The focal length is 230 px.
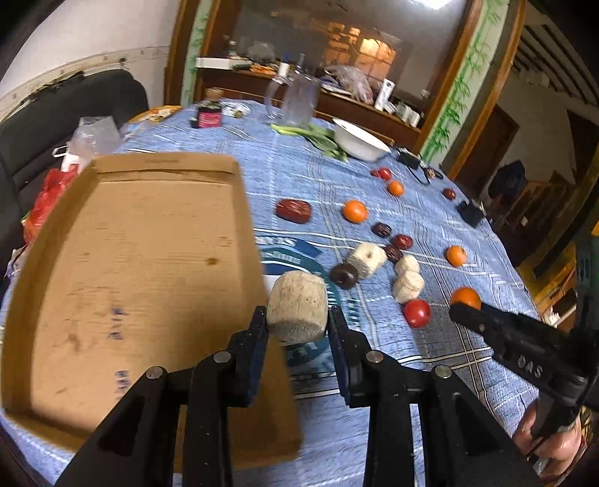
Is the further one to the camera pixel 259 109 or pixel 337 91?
pixel 337 91

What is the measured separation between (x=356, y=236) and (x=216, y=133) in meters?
0.32

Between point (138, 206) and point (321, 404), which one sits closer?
point (321, 404)

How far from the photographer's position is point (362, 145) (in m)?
0.45

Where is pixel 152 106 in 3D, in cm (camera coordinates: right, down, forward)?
(-97.4, -96.7, 107.2)

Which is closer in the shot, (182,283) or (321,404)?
(321,404)

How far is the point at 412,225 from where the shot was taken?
33.7 centimetres

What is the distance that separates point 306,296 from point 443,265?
0.982 ft

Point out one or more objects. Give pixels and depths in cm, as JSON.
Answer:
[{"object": "beige cylindrical chunk", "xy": [297, 312], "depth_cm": 10.6}]

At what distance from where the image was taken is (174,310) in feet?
0.51

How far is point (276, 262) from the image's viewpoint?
0.23 m

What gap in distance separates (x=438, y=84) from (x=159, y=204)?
1.25 meters

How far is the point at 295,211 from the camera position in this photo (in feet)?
0.86

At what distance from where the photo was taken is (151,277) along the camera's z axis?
165 millimetres

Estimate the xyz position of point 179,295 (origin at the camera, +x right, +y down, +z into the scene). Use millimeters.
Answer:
(-95, 34, 165)

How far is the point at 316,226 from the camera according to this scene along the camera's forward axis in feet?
0.92

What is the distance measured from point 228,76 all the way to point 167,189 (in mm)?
1067

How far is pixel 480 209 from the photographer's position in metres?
0.44
